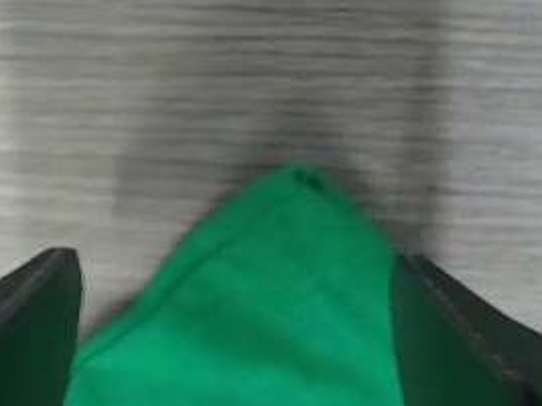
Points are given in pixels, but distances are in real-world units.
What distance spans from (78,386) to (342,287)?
0.07 m

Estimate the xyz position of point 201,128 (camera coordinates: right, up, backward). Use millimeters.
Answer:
(-13, 14, -152)

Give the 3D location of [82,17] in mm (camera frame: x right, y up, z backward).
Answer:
(-35, 34, -145)

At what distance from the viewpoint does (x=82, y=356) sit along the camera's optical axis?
0.574 ft

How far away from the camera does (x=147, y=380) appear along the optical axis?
0.574 feet

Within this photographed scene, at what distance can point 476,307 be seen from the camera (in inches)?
4.54

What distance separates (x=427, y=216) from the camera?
0.509ft

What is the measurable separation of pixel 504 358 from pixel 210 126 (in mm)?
76

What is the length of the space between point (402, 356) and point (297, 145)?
4.3 centimetres

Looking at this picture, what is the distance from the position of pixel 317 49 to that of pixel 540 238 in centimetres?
5.7

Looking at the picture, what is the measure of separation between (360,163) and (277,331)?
40mm

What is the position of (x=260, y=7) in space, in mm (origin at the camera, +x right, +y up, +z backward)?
(-2, 35, -141)

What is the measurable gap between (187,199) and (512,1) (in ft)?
0.23

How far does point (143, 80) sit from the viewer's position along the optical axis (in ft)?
0.49

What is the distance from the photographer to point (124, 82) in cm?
15.0

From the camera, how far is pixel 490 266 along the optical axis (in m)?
0.16

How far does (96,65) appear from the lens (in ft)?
0.49

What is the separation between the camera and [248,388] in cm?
17.3

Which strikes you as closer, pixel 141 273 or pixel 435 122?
pixel 435 122
